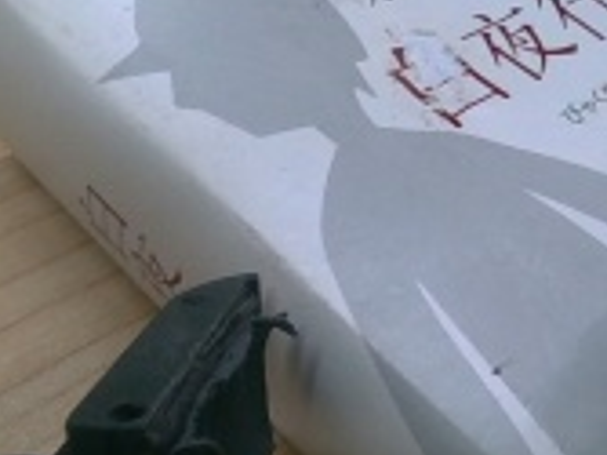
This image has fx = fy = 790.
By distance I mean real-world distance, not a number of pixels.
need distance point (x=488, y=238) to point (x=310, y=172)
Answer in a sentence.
Point (x=310, y=172) lies at a distance from point (x=488, y=238) of about 2.5 cm.
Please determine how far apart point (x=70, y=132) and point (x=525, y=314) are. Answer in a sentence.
The real-world distance between point (x=70, y=132) and point (x=525, y=314) is approximately 7.7 cm.
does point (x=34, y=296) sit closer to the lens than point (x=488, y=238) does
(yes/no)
No
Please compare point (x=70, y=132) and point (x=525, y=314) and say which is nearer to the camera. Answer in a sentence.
Of point (x=70, y=132) and point (x=525, y=314), the one in front from the camera's view is point (x=525, y=314).
